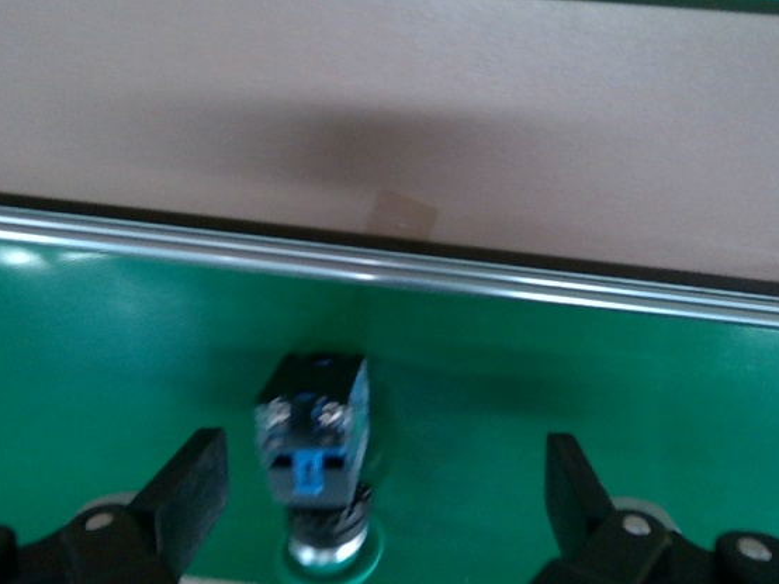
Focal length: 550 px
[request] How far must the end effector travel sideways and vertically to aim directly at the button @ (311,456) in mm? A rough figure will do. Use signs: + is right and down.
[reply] [-27, +9]
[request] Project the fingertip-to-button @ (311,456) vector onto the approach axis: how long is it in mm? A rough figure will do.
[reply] 12
